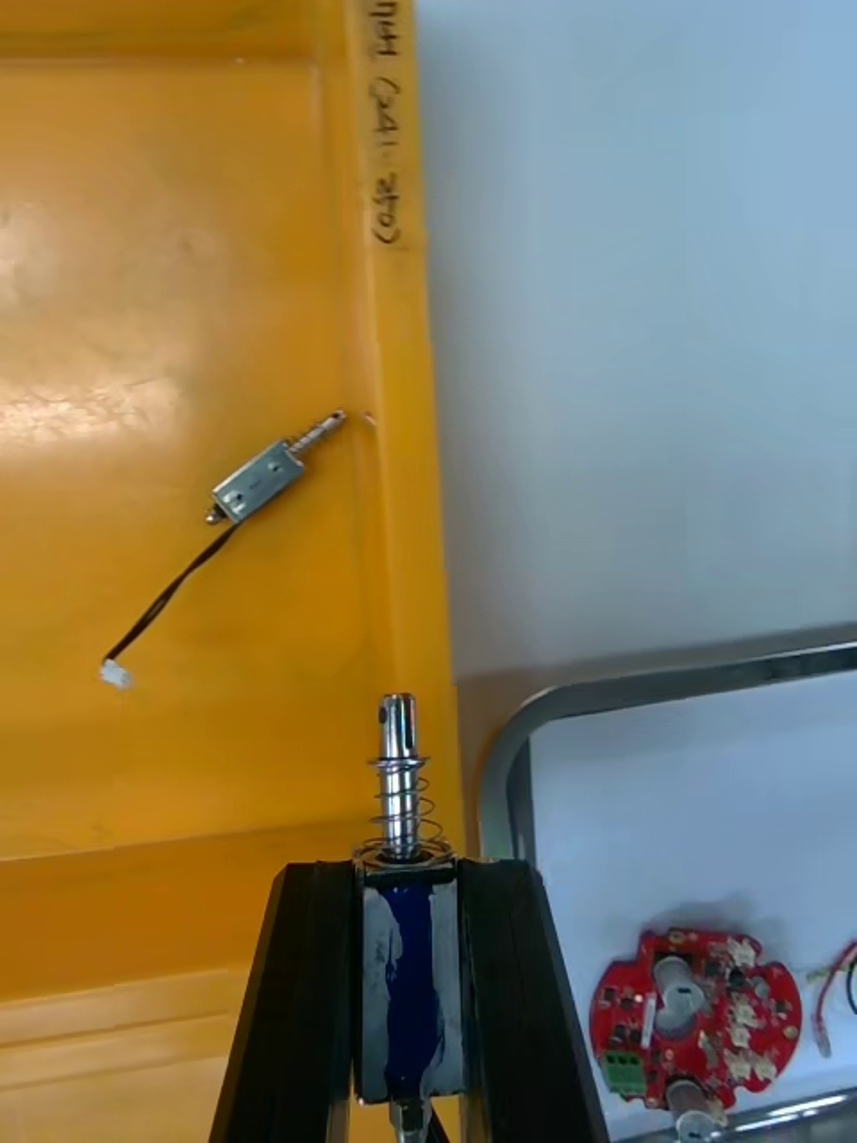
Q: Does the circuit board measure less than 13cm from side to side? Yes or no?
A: Yes.
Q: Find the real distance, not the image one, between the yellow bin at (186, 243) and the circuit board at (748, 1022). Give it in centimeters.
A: 38.1cm.
